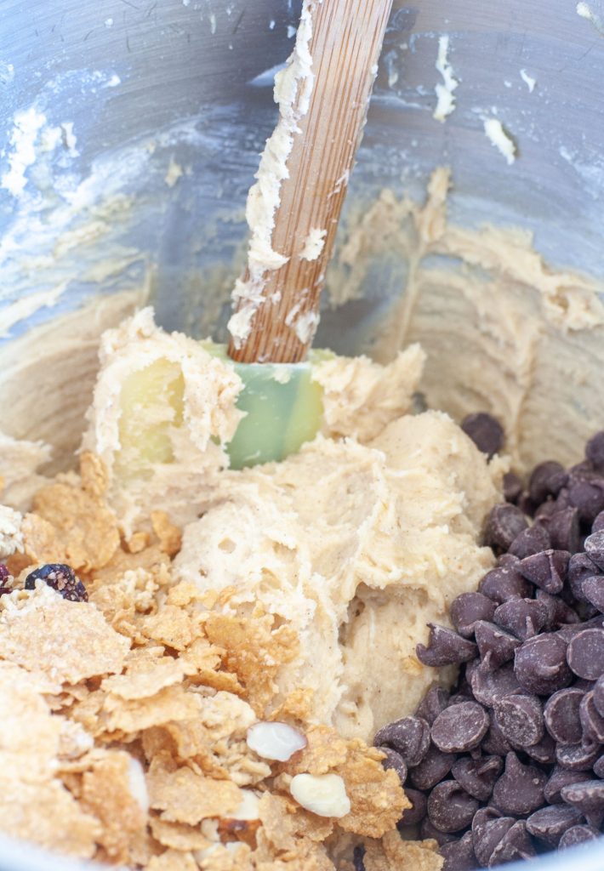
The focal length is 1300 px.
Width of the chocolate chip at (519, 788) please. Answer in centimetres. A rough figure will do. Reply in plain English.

1cm

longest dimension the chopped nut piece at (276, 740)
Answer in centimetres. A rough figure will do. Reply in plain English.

It measures roughly 1cm.

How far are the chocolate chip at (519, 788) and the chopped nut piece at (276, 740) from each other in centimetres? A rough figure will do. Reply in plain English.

Roughly 5cm.

